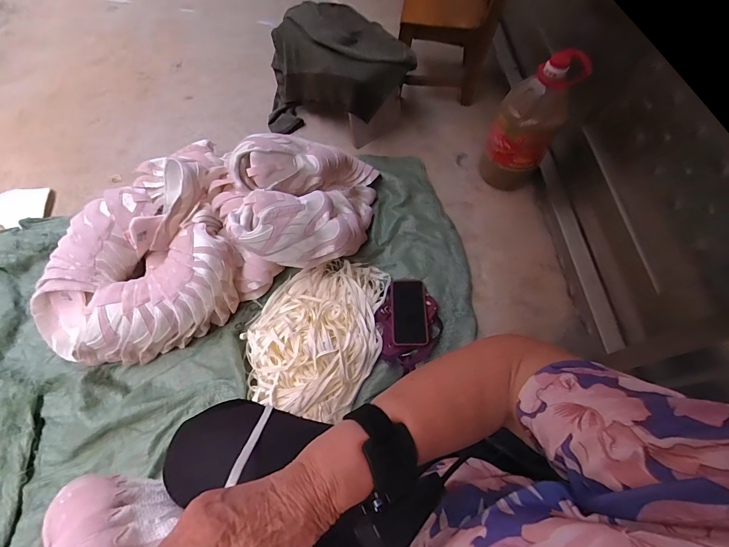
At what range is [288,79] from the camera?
3.645 ft

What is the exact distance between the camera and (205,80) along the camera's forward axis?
123.1cm

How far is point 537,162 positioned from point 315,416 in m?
0.89

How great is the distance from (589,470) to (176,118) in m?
1.36

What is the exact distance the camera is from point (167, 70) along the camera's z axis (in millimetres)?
1255

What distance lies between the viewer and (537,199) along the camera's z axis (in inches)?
41.83

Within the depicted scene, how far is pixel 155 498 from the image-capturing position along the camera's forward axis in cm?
39.6

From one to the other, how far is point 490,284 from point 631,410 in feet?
2.46

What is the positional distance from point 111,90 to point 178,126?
290 mm

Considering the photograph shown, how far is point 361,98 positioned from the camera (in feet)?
3.27

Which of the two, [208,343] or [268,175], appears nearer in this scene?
[268,175]

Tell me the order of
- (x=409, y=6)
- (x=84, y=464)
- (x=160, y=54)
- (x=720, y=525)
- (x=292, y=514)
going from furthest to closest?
(x=160, y=54), (x=409, y=6), (x=84, y=464), (x=292, y=514), (x=720, y=525)

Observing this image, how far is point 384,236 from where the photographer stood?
977 millimetres

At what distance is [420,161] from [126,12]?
1334 millimetres

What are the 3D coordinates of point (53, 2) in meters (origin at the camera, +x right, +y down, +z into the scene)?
(-1.229, -1.073, 1.435)

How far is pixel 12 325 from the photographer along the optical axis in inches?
33.81

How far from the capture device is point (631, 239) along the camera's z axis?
0.87 metres

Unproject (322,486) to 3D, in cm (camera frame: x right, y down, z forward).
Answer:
(-2.7, 13.8, 23.4)

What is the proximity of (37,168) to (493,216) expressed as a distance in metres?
1.34

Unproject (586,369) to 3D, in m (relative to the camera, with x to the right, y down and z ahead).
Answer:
(0.155, 0.067, 0.253)

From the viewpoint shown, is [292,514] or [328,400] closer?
[292,514]

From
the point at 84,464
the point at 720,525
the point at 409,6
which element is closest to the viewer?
the point at 720,525

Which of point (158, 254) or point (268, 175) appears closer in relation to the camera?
point (268, 175)
